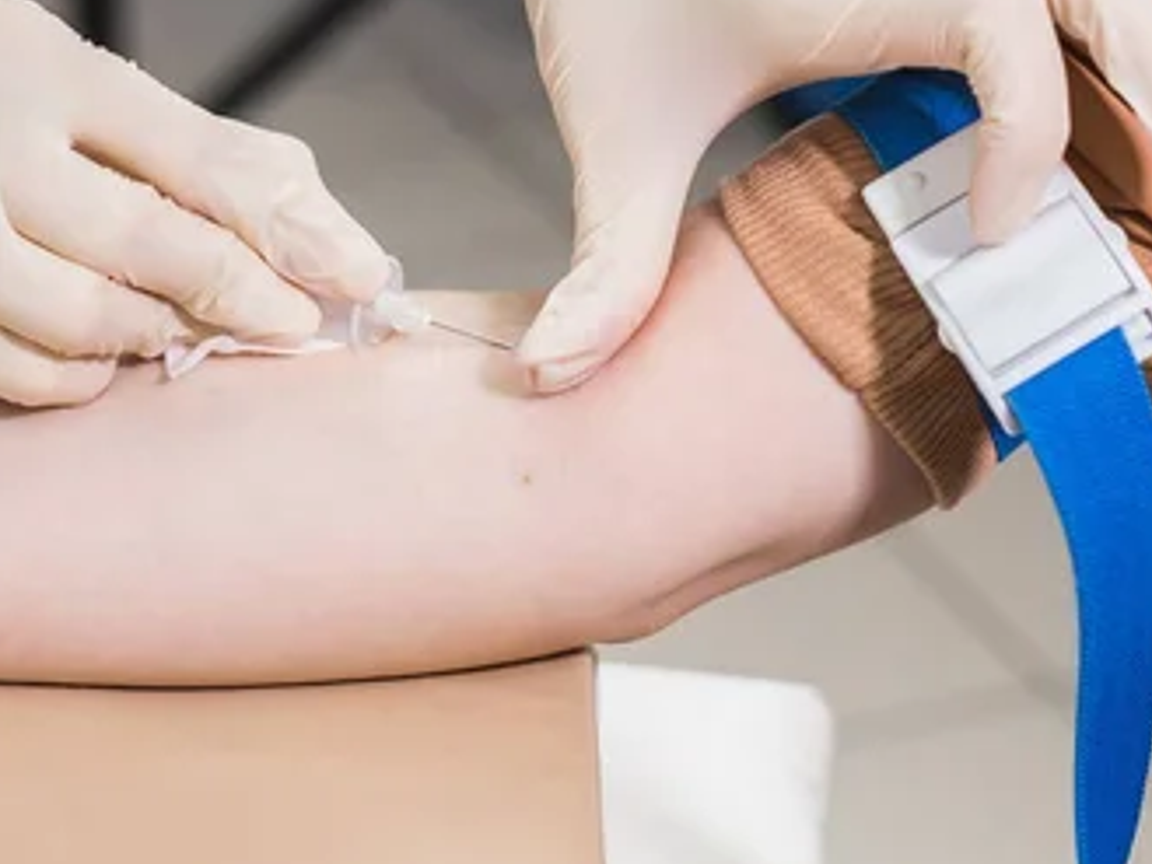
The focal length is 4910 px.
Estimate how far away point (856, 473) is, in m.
0.970
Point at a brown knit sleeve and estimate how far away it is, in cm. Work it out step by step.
Location: (856, 299)
Endpoints: (768, 152), (968, 491)
Apparent span = sqrt((968 - 768)^2 + (491 - 152)^2) = 394 px
Physical span: about 7.7 cm
Depth = focal length * physical span / apparent span = 4910 * 7.7 / 394 = 96.0 cm
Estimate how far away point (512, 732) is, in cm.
92.3
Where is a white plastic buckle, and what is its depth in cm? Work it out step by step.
Location: (1013, 274)
Endpoints: (866, 187), (1150, 355)
Apparent span = sqrt((1150 - 866)^2 + (355 - 187)^2) = 330 px
Physical span: about 6.1 cm
Depth = focal length * physical span / apparent span = 4910 * 6.1 / 330 = 90.8 cm
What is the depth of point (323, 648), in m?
0.940
